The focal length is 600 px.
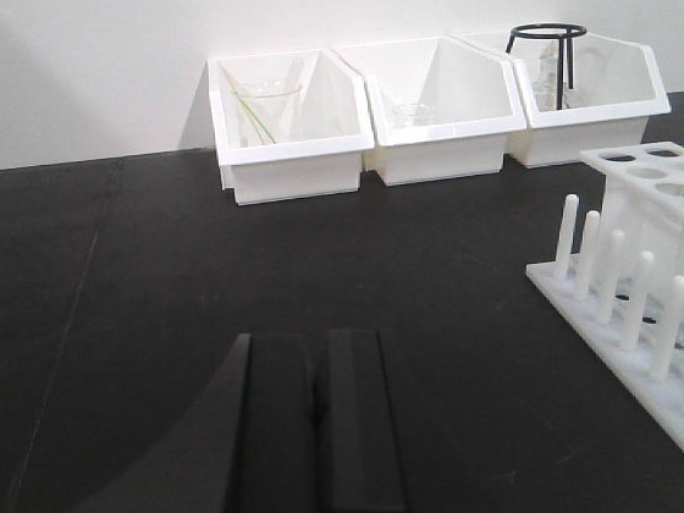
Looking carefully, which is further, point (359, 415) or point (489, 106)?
point (489, 106)

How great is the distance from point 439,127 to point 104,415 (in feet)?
1.364

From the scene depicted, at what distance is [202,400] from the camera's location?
9.1 cm

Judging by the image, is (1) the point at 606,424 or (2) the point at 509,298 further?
(2) the point at 509,298

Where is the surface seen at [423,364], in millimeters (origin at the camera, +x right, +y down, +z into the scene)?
(52, 70, 399)

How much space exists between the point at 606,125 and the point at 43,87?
2.173ft

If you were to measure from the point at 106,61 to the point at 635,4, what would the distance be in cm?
71.4

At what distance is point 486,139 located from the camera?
0.646 meters

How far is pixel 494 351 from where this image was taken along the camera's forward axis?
1.341 ft

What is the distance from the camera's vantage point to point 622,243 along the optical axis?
0.390 m

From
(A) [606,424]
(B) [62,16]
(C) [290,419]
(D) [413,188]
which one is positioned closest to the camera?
(C) [290,419]

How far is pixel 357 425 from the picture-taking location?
88mm

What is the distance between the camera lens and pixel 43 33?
27.52 inches

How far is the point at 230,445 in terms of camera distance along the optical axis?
0.080m

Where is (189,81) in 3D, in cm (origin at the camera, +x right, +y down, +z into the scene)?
(-19.6, -22.7, 76.2)

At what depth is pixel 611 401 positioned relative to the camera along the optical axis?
36.5 cm

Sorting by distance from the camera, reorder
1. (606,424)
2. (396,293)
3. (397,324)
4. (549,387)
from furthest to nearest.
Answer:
(396,293)
(397,324)
(549,387)
(606,424)

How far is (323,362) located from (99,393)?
321mm

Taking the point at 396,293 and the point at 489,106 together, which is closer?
the point at 396,293

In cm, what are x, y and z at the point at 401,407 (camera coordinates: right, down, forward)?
(0.9, 2.2, 9.2)

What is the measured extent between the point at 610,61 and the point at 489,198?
25.6cm

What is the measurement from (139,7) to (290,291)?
17.65 inches

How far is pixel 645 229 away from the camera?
0.388 metres
